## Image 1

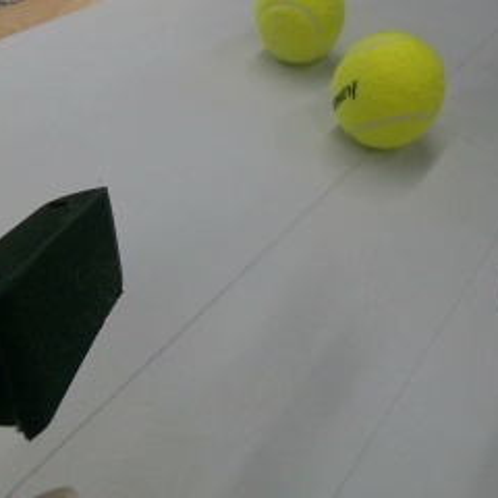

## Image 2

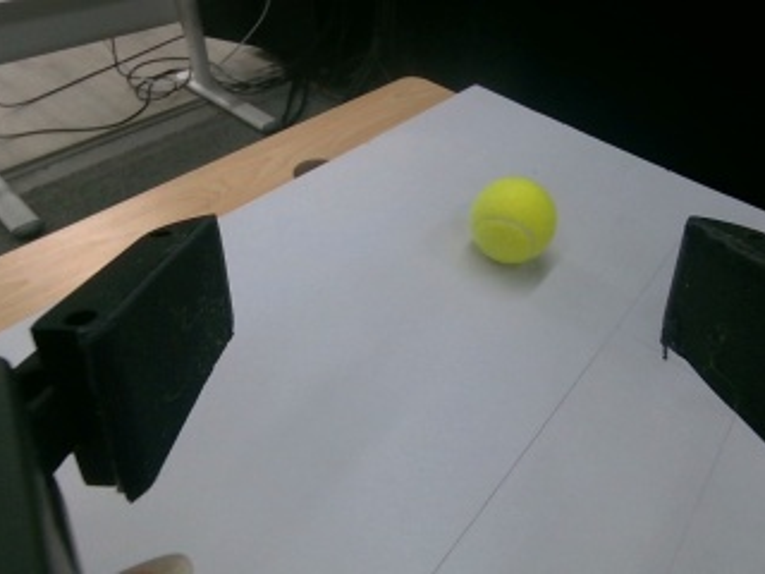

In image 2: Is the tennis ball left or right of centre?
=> right
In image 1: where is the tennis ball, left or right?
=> right
